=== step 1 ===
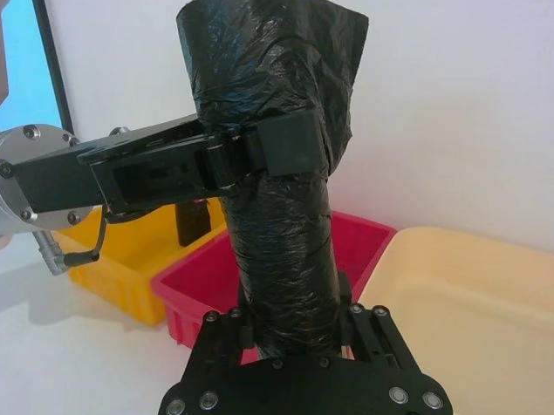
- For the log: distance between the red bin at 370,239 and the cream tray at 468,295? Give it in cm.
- 13.4 cm
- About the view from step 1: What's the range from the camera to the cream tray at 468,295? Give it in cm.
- 41.3 cm
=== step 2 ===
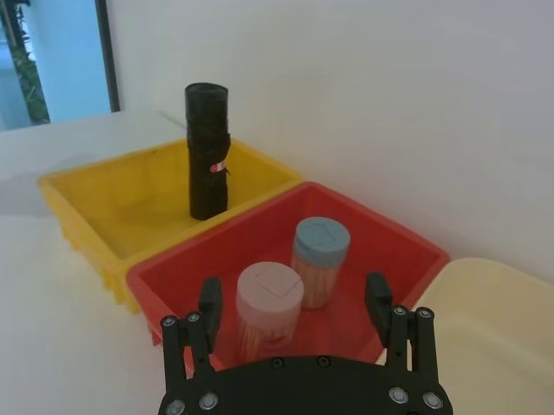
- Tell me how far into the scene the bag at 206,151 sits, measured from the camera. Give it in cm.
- 38.1 cm
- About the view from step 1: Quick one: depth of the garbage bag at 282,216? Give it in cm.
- 12.0 cm
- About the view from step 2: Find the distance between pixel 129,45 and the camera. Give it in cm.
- 72.5 cm
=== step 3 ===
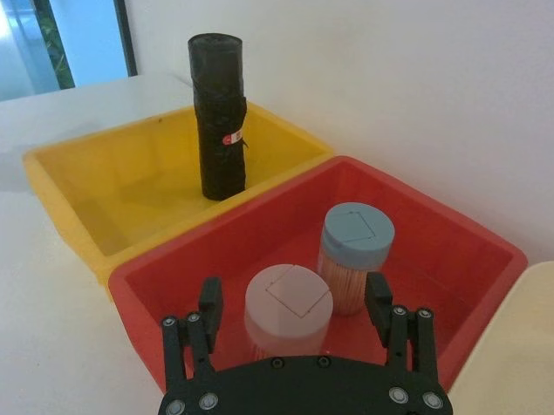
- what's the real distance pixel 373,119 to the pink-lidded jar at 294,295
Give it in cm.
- 24.3 cm
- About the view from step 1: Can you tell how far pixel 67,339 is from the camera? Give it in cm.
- 35.1 cm
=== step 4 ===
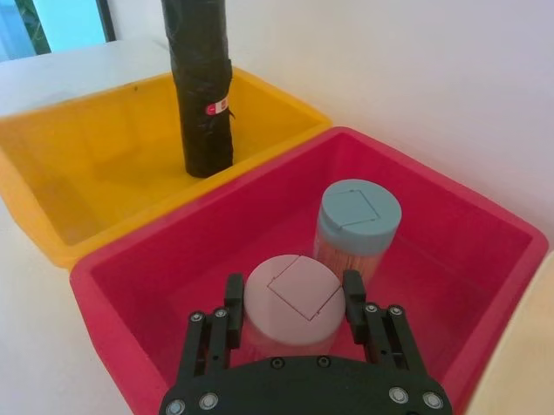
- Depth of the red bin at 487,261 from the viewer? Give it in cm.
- 25.0 cm
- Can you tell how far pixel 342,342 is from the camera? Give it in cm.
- 23.1 cm
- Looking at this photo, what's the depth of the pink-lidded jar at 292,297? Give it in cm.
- 16.2 cm
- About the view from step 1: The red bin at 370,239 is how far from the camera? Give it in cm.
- 43.7 cm
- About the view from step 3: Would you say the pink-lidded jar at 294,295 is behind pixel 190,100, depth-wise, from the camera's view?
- nope
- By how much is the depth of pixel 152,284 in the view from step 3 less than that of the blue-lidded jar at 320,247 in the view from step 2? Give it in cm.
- 6.4 cm
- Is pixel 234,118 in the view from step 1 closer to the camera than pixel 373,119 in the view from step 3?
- yep
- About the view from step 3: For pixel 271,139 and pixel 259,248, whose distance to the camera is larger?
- pixel 271,139
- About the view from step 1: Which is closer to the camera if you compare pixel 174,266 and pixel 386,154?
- pixel 174,266
